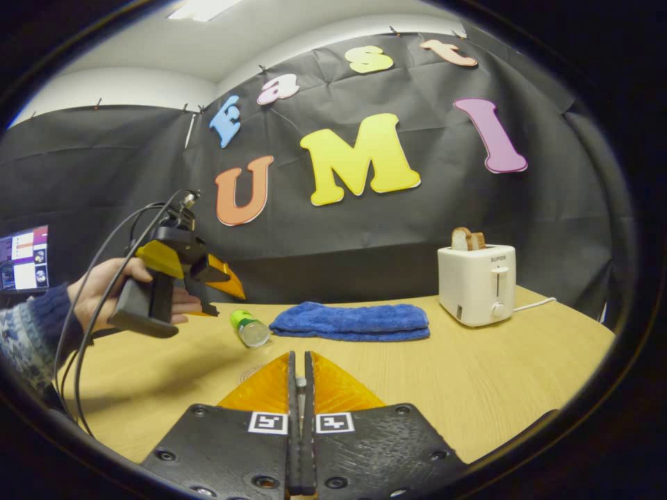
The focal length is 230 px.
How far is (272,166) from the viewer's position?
78.5 centimetres

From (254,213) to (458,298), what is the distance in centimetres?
73.9

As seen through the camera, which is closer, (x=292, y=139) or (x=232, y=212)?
(x=292, y=139)

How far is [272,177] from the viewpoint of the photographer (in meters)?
0.78

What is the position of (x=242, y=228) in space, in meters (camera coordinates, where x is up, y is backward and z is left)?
(0.097, -0.828, 0.353)

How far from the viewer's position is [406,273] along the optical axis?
24.46 inches

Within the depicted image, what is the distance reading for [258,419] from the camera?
0.06 meters

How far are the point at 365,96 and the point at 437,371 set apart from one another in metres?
0.92

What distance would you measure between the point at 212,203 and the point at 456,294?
3.289 feet

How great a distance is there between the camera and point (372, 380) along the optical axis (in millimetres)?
261

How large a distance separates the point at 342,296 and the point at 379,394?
0.47 meters

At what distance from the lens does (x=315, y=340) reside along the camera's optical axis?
0.42 meters

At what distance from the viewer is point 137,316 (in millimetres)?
154

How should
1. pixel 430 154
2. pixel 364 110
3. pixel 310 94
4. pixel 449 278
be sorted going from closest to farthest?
pixel 449 278 < pixel 430 154 < pixel 364 110 < pixel 310 94

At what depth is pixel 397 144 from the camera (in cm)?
60.7

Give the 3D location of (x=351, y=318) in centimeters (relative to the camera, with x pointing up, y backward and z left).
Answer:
(-16.0, -44.7, -3.9)

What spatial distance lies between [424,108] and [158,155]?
1.37 meters

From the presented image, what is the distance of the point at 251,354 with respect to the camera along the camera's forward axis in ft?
1.20

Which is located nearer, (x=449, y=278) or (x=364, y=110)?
(x=449, y=278)

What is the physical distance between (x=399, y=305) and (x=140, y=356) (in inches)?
24.49

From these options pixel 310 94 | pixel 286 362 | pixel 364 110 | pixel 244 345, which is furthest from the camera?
pixel 310 94

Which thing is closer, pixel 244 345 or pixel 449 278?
pixel 244 345

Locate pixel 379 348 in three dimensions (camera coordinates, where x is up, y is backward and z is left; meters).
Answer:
(-0.196, -0.361, -0.086)
